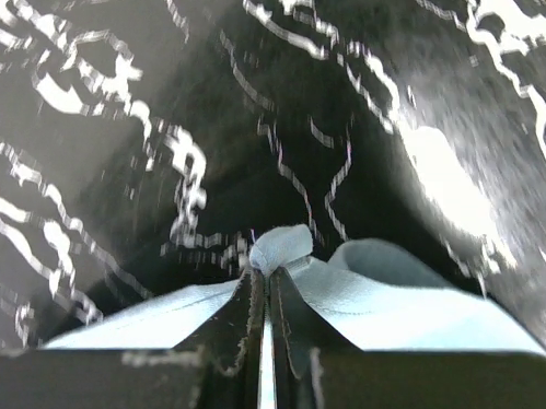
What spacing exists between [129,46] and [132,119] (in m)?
0.04

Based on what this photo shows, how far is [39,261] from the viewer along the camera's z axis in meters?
0.27

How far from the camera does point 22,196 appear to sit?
256 mm

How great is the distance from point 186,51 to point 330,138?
8.1cm

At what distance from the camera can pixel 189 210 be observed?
23.9 centimetres

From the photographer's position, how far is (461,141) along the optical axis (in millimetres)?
200

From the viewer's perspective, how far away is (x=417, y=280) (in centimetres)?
22.6

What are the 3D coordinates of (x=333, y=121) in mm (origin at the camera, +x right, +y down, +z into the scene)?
(29, -39, 207)

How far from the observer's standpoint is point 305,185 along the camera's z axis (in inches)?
8.73

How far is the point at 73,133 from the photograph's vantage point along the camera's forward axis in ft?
0.77

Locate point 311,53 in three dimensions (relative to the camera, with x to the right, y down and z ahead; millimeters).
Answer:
(17, -69, 197)

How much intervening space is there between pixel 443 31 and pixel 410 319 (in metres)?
0.14

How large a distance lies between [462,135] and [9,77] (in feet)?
0.76

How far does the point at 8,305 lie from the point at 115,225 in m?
0.12

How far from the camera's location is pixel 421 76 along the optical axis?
19.3 cm

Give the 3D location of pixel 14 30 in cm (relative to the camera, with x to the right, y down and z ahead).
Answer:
(-13.1, -8.8, 21.8)

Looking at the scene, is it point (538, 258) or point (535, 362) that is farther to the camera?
point (538, 258)

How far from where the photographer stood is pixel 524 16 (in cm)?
17.7

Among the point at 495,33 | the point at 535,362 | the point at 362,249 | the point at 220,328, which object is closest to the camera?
the point at 535,362

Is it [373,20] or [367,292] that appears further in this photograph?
[367,292]

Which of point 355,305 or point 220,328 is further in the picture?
point 355,305

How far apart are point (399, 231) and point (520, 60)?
93mm

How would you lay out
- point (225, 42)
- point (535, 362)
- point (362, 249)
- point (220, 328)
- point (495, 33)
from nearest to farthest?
point (535, 362), point (220, 328), point (495, 33), point (225, 42), point (362, 249)
